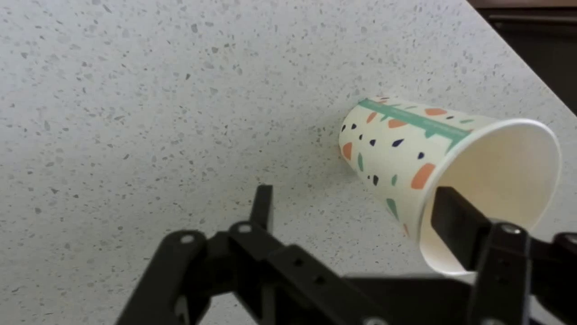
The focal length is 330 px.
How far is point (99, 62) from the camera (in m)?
0.181
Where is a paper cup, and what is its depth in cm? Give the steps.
Location: (417, 147)
Endpoints: (388, 210), (501, 120)
Size in the image = sqrt((501 - 388)^2 + (210 - 120)^2) = 144 px
Actual size ≈ 6.9 cm
Depth = focal length * actual size / size in the image = 330 * 6.9 / 144 = 15.8 cm
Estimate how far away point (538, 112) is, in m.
0.308
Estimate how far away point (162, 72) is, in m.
0.193
